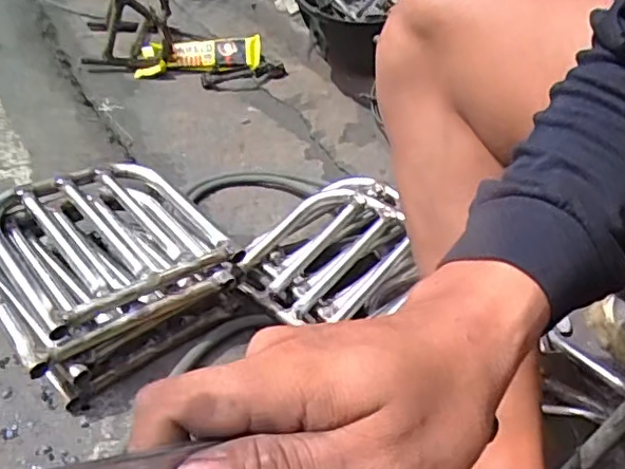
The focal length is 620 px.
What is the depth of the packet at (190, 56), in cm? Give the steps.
Endpoints: (134, 71), (261, 61)
True size ≈ 30.5 cm
Size in the image = √((261 - 134)² + (71 - 61)²) = 127 px
Distance from the camera = focal length · true size / size in the image = 620 · 30.5 / 127 = 148.9 cm
